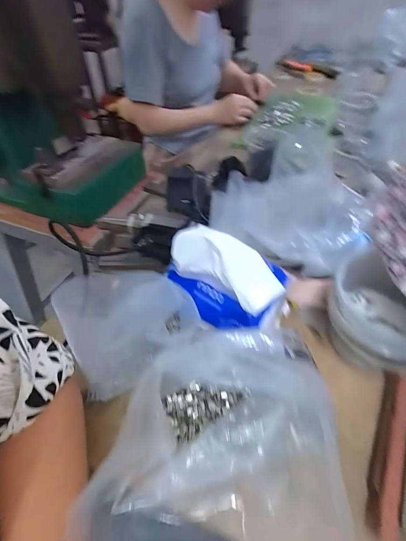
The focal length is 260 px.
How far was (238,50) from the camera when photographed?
3.917 ft

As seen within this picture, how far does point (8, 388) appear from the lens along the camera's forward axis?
7.09 inches

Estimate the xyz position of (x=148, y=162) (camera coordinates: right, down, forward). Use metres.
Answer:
(-0.218, -0.427, 1.037)

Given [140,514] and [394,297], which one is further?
[394,297]

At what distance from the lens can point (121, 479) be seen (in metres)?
0.194

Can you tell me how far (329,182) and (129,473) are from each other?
1.214 feet

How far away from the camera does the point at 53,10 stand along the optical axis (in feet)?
1.512

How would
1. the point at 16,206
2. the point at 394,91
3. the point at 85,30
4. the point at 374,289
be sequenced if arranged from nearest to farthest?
1. the point at 374,289
2. the point at 394,91
3. the point at 16,206
4. the point at 85,30

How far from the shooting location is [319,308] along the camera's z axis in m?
0.366

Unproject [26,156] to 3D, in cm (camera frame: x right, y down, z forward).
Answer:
(-36.9, -23.9, 54.7)

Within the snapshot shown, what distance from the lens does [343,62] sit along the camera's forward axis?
1.272 metres

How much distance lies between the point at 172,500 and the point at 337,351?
0.243m

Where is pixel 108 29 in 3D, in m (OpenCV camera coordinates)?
(-0.642, -1.645, 1.783)

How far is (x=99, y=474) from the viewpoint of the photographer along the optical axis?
0.194 meters

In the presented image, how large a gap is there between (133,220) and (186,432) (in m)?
0.349

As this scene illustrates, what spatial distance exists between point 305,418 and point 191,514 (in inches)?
5.05

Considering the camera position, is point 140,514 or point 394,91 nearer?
point 140,514

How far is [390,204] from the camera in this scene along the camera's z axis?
0.294m

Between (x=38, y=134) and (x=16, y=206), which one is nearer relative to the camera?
(x=38, y=134)

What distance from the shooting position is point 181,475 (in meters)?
0.203

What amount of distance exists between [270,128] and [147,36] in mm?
459

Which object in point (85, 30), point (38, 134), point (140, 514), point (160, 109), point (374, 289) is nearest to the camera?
point (140, 514)

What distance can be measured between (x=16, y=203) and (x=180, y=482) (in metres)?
0.624
